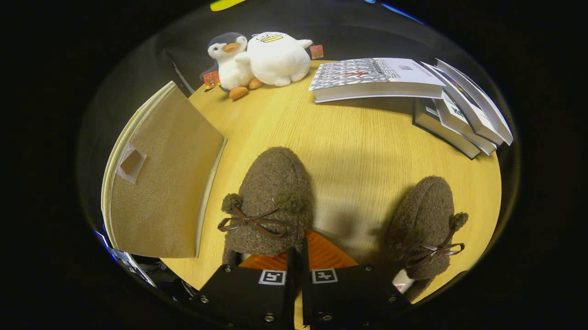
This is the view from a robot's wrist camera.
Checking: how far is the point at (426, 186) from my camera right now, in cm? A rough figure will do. 10
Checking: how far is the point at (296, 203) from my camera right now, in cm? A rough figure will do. 13
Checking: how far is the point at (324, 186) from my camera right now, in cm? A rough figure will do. 19
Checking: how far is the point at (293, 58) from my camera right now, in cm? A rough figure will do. 24
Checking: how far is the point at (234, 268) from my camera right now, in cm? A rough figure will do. 6
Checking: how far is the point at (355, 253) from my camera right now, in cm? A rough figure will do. 15
